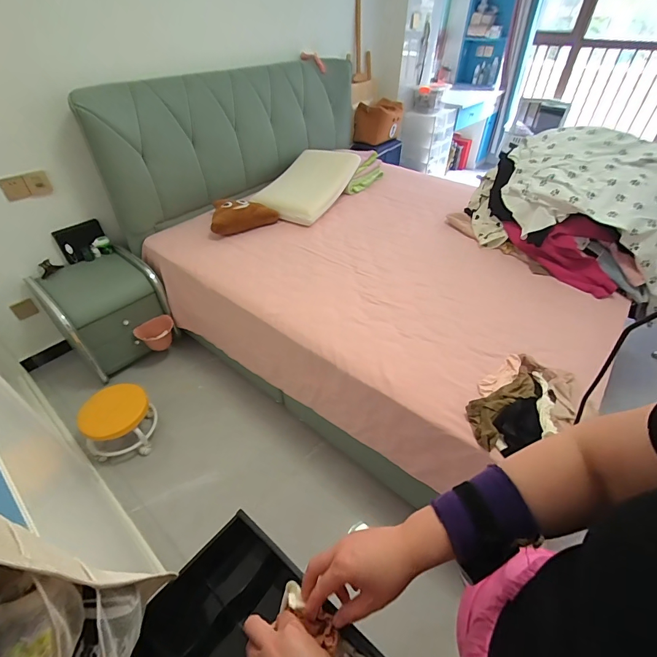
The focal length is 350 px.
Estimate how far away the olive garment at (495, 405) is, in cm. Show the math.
Edge pixels: (530, 373), (473, 435)
Actual span ~ 24.0 cm
Span in the image = sqrt((530 - 473)**2 + (435 - 373)**2) = 84 px
Distance = focal length * actual span / span in the image = 350 * 24.0 / 84 = 100.0 cm
